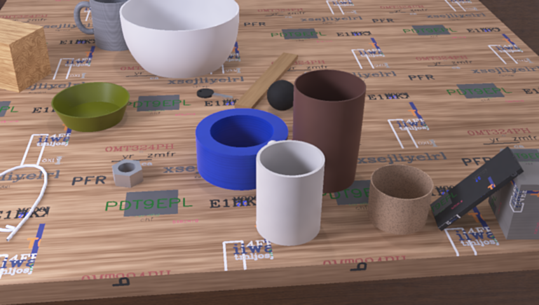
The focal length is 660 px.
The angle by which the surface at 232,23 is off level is 89 deg.
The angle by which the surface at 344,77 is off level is 90 deg.
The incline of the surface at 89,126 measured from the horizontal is 68 deg.
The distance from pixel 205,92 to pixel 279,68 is 0.133 metres.
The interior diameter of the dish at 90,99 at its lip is 0.099 metres.
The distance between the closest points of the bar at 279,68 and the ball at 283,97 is 0.018 metres.
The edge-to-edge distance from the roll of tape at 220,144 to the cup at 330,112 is 0.007 metres.
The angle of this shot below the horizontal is 33 deg.
